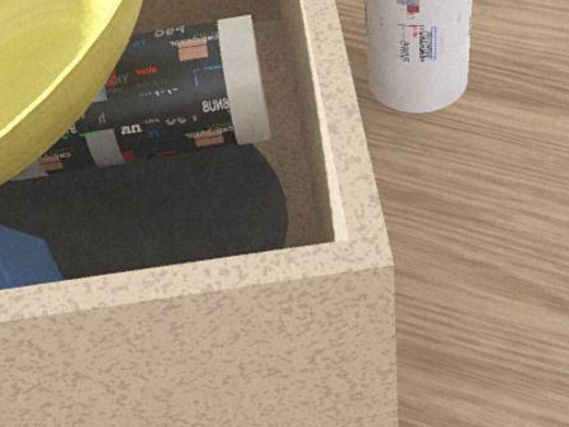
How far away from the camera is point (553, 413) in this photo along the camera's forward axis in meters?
0.490

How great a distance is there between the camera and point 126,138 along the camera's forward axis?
0.467 m

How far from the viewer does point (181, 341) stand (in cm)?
29.6

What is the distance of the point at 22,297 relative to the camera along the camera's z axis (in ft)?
0.934

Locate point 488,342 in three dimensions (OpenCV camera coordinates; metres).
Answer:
(0.100, 0.063, 0.518)

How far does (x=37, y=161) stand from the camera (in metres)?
0.471

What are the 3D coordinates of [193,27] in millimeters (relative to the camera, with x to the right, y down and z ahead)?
(-41, -84, 473)

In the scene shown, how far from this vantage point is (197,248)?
1.614 feet

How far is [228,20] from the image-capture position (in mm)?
474

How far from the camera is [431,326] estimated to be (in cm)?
52.7

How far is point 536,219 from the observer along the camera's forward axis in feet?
1.849
